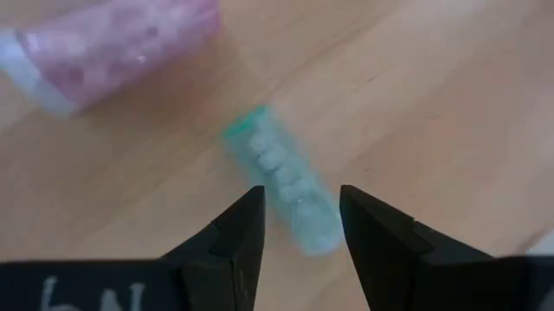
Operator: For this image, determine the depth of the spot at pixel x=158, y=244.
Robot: I'd say 11.5 cm.
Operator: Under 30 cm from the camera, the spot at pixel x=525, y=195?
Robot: yes
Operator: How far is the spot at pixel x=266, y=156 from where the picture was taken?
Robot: Looks like 11.9 cm.
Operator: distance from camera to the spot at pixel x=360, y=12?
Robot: About 13.1 cm from the camera.
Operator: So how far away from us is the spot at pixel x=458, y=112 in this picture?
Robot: Depth: 15.7 cm.
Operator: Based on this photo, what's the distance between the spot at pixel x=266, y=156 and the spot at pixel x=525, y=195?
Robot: Around 18.3 cm.
